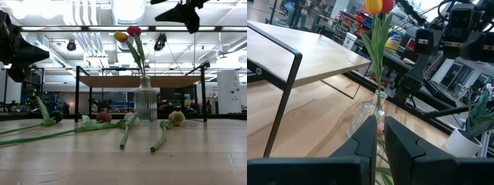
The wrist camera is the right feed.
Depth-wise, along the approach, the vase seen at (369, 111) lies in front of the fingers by 26 cm.
